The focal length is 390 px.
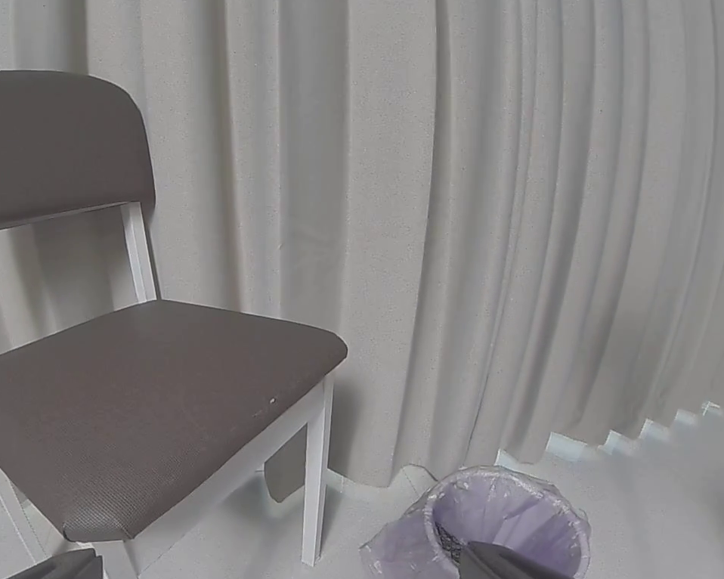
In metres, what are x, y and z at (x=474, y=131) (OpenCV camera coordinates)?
(0.197, -0.271, 0.672)

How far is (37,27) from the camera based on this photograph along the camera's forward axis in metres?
0.425

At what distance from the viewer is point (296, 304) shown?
2.093 ft

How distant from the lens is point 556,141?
2.218 ft

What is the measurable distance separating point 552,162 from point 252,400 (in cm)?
65.0

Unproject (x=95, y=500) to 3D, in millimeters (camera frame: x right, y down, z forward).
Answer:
(-166, 132, 187)

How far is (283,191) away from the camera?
57.0 cm

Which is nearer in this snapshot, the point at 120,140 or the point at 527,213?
the point at 120,140

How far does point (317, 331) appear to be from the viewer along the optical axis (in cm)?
49.7

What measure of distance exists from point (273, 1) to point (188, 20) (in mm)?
135

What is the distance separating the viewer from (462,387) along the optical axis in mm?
767

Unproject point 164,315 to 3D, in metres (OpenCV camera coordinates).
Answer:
(-0.284, 0.032, 0.522)

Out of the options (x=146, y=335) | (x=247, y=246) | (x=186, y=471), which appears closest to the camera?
(x=186, y=471)

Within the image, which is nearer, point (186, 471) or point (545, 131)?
point (186, 471)

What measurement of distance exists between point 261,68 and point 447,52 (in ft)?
0.989

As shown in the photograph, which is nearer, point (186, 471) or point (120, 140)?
point (186, 471)

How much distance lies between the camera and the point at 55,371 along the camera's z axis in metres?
0.335

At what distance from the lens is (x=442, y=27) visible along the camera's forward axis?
1.963 feet

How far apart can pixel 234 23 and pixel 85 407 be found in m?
0.575

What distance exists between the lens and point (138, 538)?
0.702ft

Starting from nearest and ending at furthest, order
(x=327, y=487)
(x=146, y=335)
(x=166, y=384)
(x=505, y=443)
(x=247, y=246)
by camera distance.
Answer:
1. (x=166, y=384)
2. (x=146, y=335)
3. (x=247, y=246)
4. (x=327, y=487)
5. (x=505, y=443)

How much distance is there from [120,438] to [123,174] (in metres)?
0.435

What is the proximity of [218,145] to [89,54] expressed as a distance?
0.284 metres
